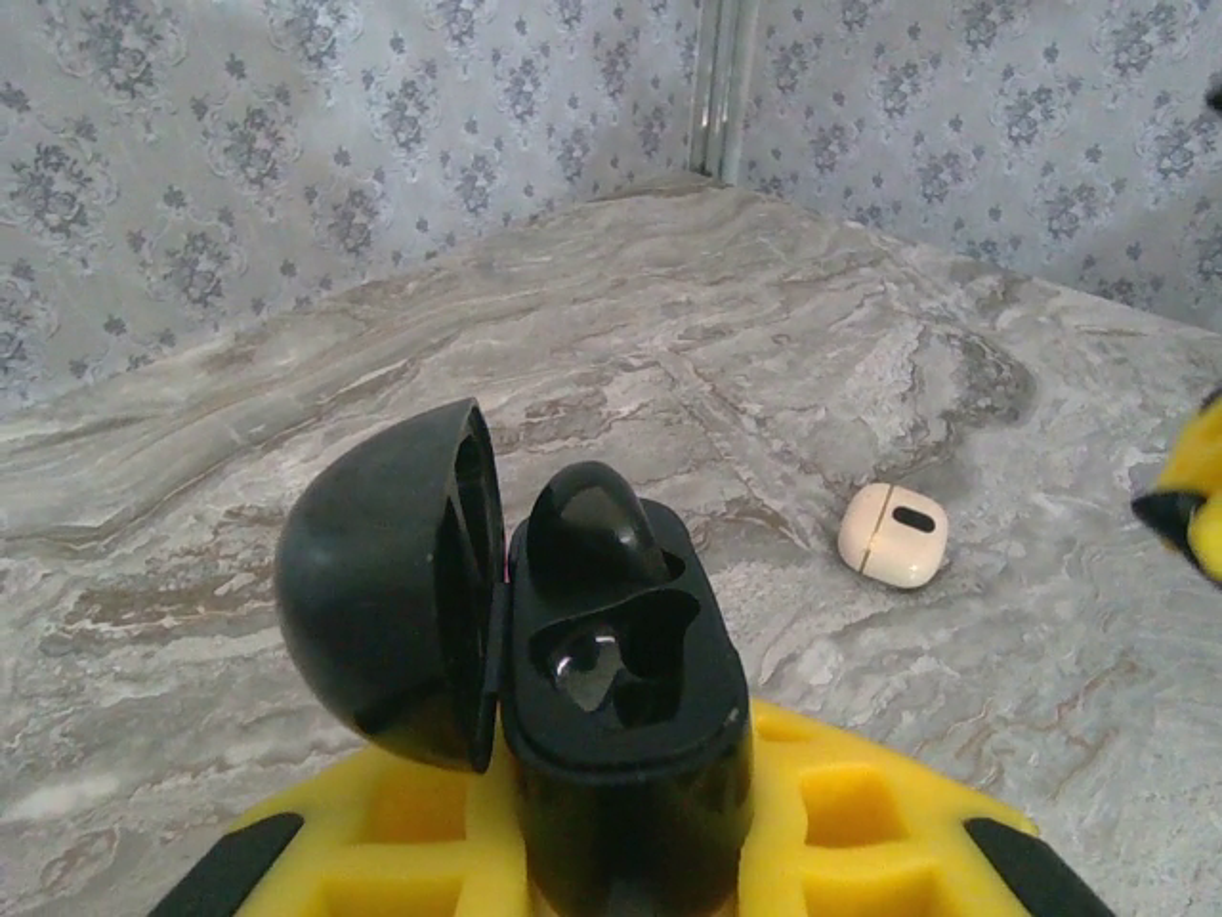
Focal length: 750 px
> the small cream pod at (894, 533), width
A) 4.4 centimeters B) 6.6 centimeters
A)
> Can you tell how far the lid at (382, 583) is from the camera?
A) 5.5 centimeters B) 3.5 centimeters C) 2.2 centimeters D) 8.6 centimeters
A)
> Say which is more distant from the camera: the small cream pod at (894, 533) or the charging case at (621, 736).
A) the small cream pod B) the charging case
A)
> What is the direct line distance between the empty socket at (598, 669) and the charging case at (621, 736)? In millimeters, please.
14 millimeters
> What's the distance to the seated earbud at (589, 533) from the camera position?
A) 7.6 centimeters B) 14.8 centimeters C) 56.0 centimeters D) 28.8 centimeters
A)
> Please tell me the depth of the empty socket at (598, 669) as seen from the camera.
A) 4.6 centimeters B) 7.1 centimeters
B)
